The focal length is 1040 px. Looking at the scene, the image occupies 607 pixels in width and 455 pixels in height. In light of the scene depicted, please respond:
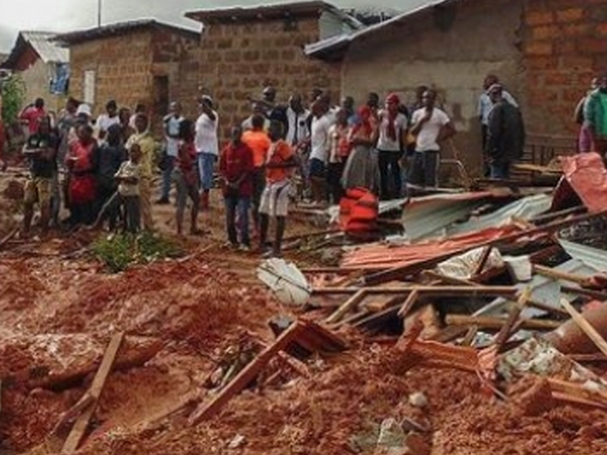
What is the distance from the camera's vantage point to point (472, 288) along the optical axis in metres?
7.41

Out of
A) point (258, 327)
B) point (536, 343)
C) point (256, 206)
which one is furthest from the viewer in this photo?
point (256, 206)

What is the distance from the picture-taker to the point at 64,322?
26.7ft

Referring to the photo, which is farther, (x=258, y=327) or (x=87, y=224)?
(x=87, y=224)

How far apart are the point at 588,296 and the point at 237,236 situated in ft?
21.5

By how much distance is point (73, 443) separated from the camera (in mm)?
5683

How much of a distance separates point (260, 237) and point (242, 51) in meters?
7.73

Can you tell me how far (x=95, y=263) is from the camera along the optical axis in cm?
1116

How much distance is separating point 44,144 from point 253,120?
272cm

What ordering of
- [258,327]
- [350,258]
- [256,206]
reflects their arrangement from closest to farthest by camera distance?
[258,327] → [350,258] → [256,206]

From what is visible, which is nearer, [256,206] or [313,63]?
[256,206]

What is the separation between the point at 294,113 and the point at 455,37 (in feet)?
8.99

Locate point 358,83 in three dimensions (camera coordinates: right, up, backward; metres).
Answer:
(0.87, 2.26, -16.53)

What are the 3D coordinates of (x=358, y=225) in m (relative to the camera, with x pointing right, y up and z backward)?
(0.60, 0.02, -11.40)

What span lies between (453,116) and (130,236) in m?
5.83

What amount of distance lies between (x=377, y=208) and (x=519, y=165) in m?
2.18

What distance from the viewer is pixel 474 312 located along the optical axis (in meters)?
7.34

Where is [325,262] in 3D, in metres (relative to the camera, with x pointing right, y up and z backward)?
(0.23, -0.36, -10.74)

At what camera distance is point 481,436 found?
434 centimetres

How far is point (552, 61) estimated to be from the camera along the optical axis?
1472cm

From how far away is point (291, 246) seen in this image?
12287 millimetres

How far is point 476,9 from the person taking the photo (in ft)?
50.1

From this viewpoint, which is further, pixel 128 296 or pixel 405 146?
pixel 405 146
